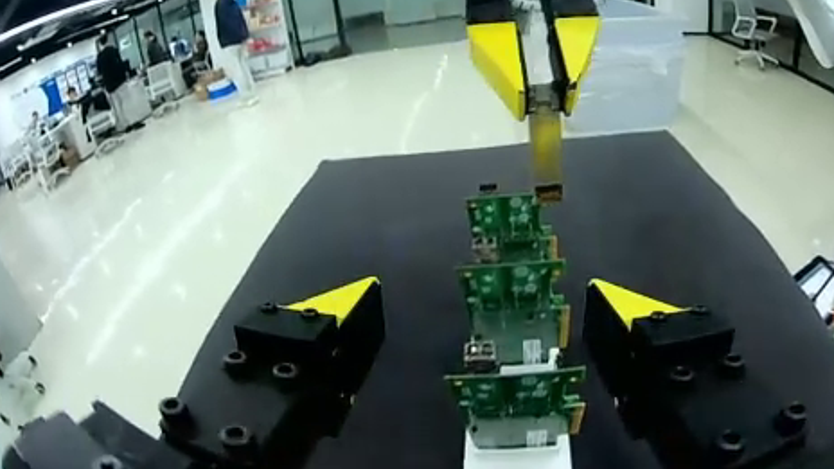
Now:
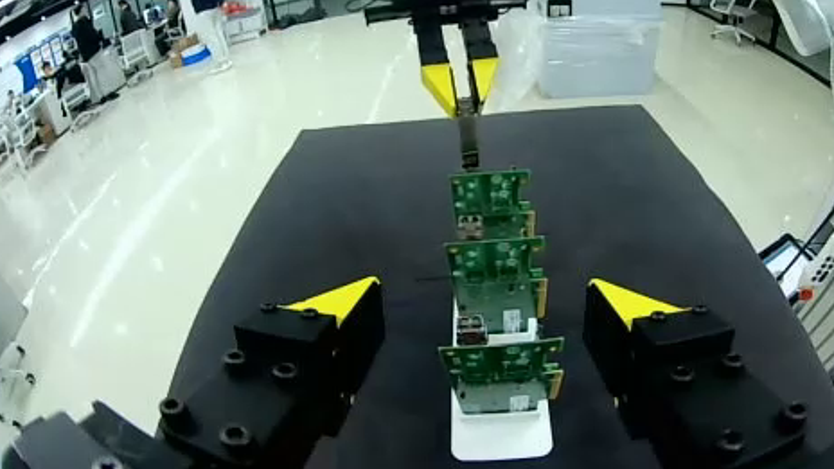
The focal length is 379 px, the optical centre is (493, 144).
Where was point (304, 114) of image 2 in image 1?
[330, 148]
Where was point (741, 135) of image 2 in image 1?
[768, 160]
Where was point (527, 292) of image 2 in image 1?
[548, 320]
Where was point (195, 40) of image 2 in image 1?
[221, 74]
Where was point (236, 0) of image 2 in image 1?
[262, 37]
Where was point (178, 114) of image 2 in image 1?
[203, 145]
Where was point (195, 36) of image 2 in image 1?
[221, 71]
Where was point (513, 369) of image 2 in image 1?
[529, 401]
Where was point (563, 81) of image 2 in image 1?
[587, 114]
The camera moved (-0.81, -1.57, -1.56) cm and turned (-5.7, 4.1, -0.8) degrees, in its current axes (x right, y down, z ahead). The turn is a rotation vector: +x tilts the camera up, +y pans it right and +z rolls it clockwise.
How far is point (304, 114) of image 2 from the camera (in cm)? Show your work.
In image 1: (330, 148)
Lens distortion: too large to triangulate
Depth ≈ 259.5 cm
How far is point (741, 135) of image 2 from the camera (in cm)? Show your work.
In image 1: (768, 160)
Lens distortion: too large to triangulate
Depth ≈ 210.7 cm
